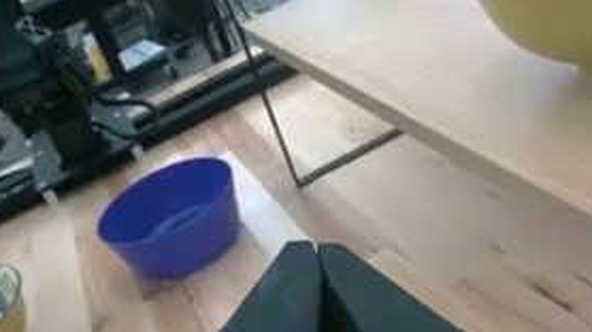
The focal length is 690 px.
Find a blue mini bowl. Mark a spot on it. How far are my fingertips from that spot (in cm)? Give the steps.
Where the fingertips would meet: at (313, 262), depth ≈ 10.9 cm
Blue mini bowl: at (167, 205), depth ≈ 61.9 cm
Forward = object depth − fingertip depth = 61.9 − 10.9 = 51.0 cm
Right of the fingertips ≈ -8.2 cm
Down from the fingertips ≈ 3.5 cm
Straight-line distance = √(forward² + right² + down²) = √(51.0² + (-8.2)² + 3.5²) = 51.8 cm
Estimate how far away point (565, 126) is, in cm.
23.7
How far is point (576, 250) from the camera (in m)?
0.402
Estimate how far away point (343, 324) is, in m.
0.082
